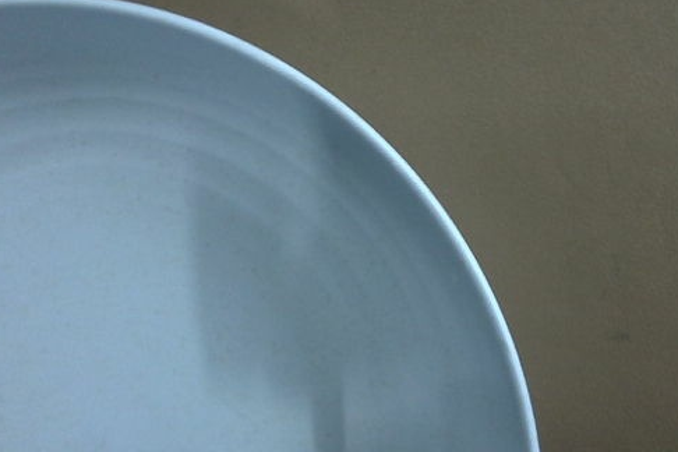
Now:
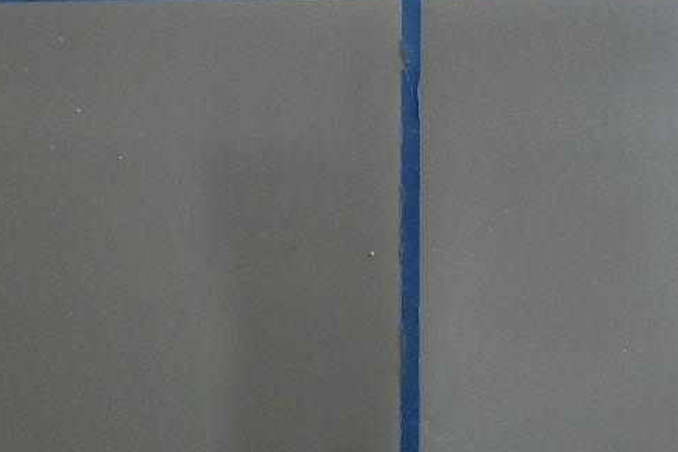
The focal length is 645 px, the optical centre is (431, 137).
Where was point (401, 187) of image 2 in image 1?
out of view
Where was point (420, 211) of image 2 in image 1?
out of view
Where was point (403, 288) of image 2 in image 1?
out of view
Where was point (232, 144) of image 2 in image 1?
[493, 124]
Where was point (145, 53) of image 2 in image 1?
out of view
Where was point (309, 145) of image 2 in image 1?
[655, 124]
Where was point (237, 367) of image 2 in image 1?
out of view
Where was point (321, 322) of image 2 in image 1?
out of view
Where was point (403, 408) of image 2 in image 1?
out of view
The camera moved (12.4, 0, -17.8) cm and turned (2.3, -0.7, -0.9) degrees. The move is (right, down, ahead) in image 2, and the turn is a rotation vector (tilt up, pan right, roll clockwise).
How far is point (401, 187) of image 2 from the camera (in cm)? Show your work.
In image 1: out of view, so can't triangulate
Depth ≈ 33.9 cm
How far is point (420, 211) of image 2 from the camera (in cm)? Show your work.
In image 1: out of view, so can't triangulate
Depth ≈ 33.8 cm
